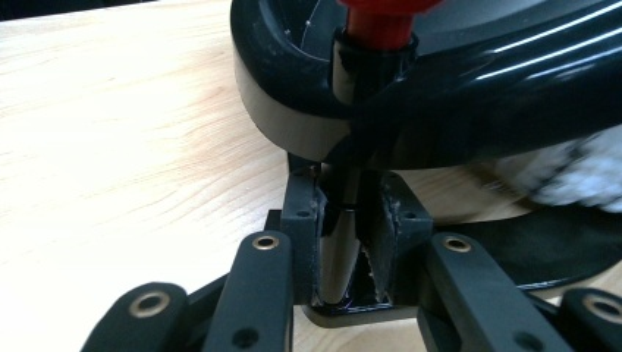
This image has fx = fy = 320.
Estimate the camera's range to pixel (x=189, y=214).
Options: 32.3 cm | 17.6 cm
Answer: 17.6 cm
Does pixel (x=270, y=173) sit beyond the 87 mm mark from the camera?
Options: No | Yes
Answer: Yes
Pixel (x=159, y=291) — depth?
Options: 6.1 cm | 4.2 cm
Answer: 6.1 cm
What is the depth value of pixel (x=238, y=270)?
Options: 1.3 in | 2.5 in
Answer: 2.5 in
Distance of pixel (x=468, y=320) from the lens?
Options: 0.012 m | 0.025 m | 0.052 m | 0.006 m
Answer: 0.052 m
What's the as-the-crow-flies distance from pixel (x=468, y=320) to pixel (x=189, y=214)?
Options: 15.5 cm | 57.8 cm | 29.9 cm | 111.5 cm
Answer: 15.5 cm
